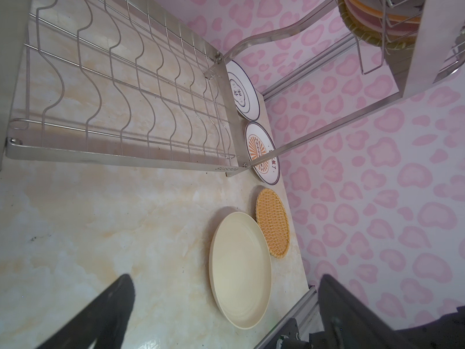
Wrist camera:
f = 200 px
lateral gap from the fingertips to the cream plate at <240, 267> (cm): right: 4
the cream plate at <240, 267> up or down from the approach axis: down
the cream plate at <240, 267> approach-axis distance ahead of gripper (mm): 227
